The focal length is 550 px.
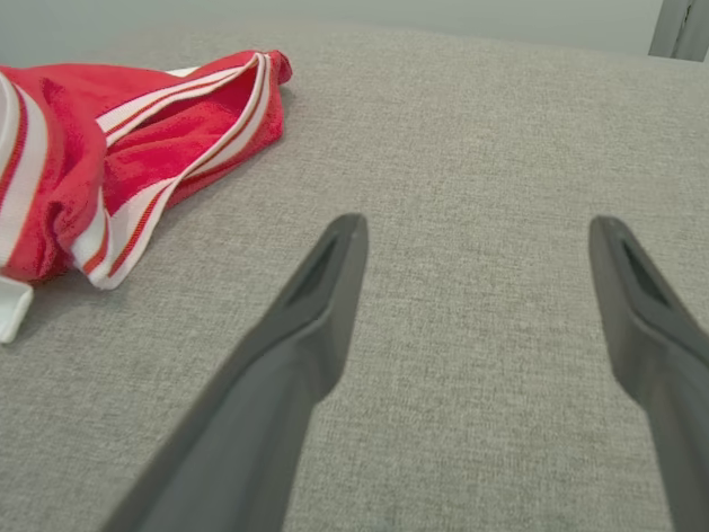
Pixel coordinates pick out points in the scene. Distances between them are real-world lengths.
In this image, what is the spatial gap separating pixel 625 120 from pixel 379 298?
19.2cm

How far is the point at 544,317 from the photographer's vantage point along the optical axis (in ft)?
0.667

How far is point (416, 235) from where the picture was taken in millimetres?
238

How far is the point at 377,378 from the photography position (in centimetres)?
19.5

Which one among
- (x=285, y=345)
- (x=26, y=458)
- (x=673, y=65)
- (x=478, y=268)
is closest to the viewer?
(x=285, y=345)

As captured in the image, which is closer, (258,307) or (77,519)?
(77,519)

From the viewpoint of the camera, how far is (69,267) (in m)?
0.229

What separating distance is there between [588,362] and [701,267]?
74 mm

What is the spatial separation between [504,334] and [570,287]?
36mm

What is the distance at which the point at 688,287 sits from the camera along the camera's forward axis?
205mm

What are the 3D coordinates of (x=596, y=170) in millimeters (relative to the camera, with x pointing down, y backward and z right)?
(-47, -259, 121)

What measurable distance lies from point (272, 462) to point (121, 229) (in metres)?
0.198

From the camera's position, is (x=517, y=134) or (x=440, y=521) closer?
(x=440, y=521)

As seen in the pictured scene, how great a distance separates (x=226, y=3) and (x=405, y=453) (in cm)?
69.7

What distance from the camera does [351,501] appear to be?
172 millimetres

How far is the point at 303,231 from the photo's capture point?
245 millimetres

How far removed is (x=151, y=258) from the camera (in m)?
0.242

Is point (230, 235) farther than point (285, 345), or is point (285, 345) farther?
point (230, 235)

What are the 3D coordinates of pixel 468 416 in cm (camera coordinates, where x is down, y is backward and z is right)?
(4.9, -18.2, 3.7)

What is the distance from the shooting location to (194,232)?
25.0cm

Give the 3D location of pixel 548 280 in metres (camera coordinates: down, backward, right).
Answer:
(0.006, -0.215, 0.078)

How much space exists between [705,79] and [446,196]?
242 millimetres

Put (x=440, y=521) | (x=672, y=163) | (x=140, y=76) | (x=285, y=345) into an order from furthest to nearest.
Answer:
1. (x=140, y=76)
2. (x=672, y=163)
3. (x=440, y=521)
4. (x=285, y=345)
